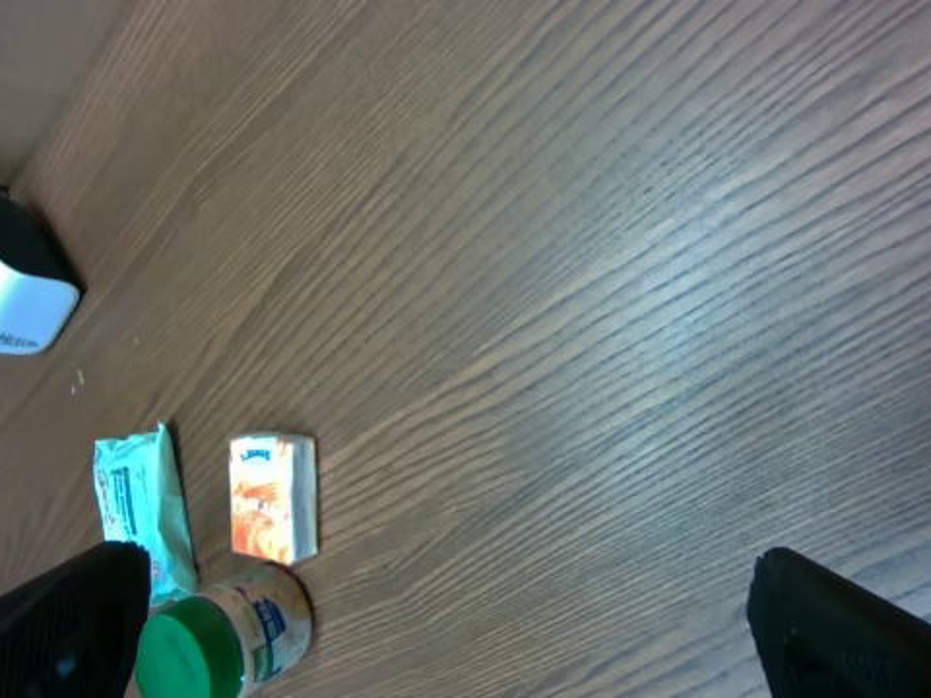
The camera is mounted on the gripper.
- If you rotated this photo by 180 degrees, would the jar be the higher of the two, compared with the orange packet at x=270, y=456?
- yes
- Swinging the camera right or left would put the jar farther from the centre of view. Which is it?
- right
